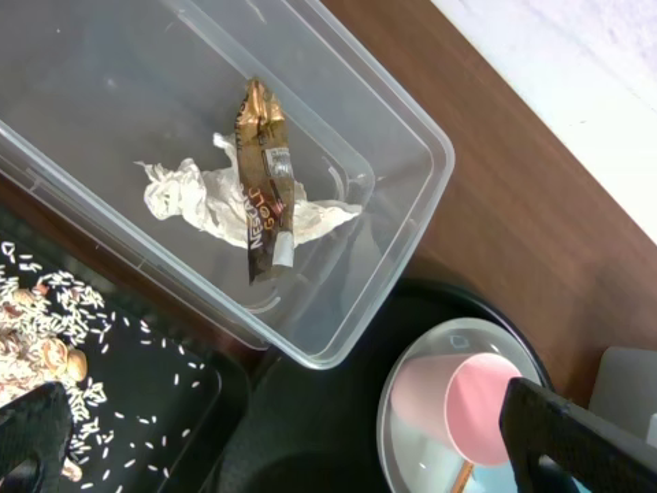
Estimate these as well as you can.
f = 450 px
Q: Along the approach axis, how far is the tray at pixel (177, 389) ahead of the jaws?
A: 0.165 m forward.
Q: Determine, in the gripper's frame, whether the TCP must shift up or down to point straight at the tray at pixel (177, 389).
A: You'd move down.
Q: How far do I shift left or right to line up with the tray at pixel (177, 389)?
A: Maybe 0.079 m to the left.
